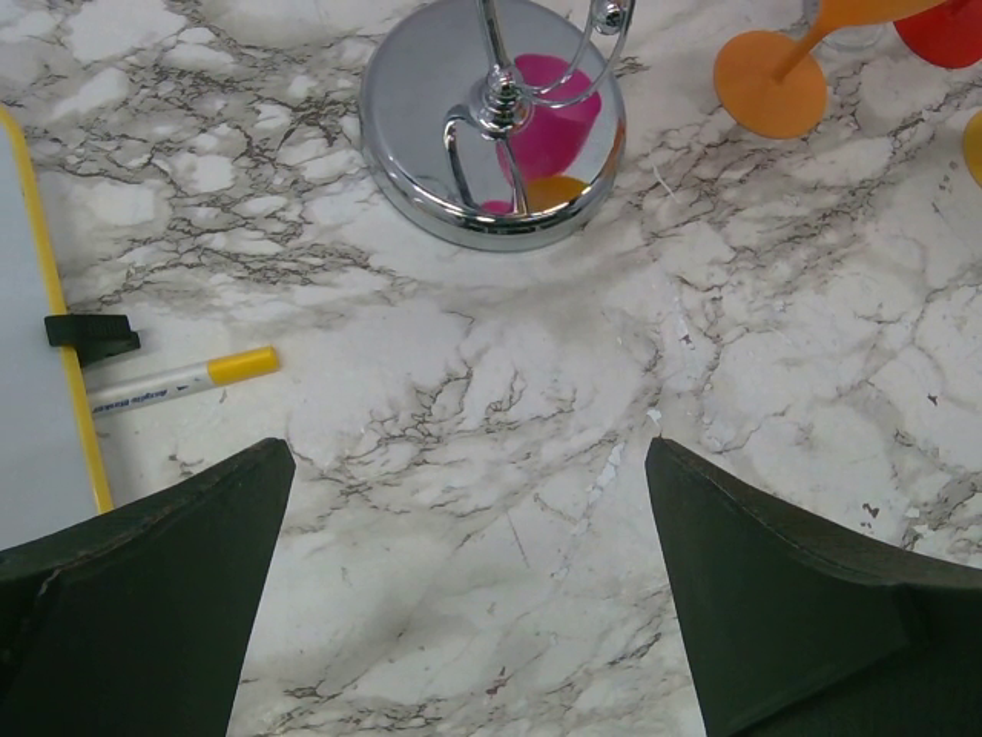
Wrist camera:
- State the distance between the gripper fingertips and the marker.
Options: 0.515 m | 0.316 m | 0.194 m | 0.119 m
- 0.194 m
